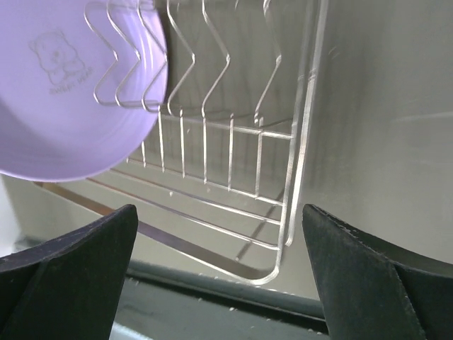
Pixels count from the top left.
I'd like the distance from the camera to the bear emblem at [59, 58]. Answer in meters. About 0.222 m.
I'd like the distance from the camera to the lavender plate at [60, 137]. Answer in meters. About 0.237 m.
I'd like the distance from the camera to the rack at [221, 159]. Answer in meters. About 0.304 m.
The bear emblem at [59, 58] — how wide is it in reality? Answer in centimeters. Best guess: 3.0 cm.
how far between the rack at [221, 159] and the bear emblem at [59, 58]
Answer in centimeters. Straight line: 17.2 cm.
